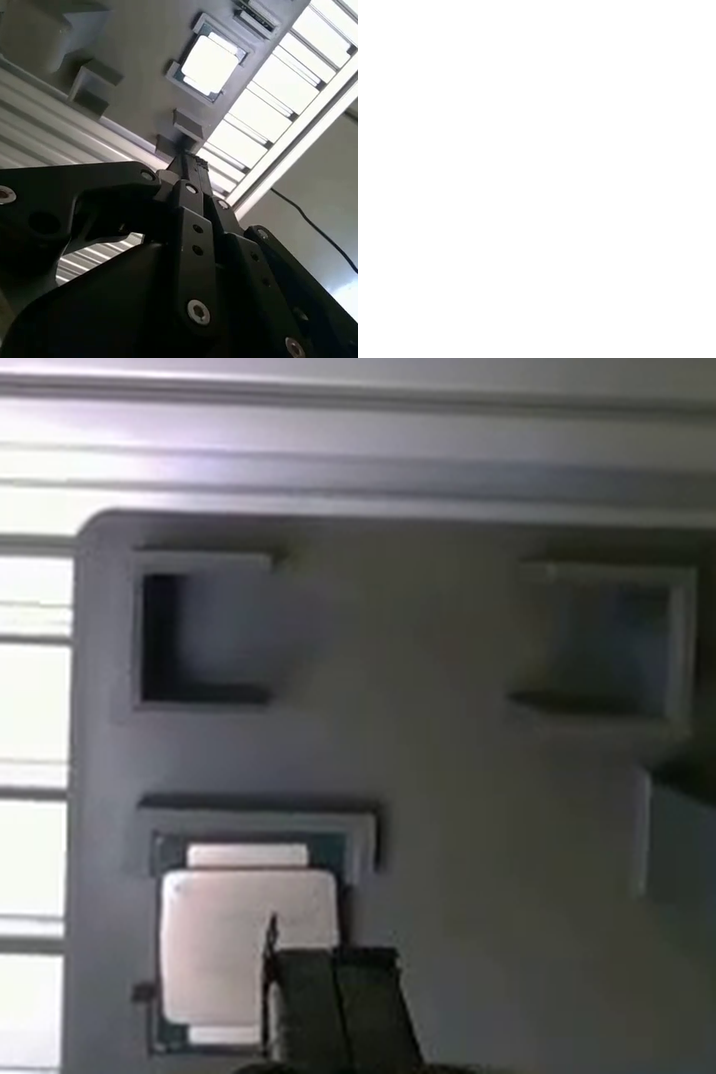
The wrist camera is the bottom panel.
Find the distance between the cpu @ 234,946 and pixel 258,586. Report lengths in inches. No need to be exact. around 3 in
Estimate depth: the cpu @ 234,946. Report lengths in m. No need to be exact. around 0.32 m
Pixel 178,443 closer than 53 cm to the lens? yep
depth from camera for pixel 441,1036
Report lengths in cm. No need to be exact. around 34 cm
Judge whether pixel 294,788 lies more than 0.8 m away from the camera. nope
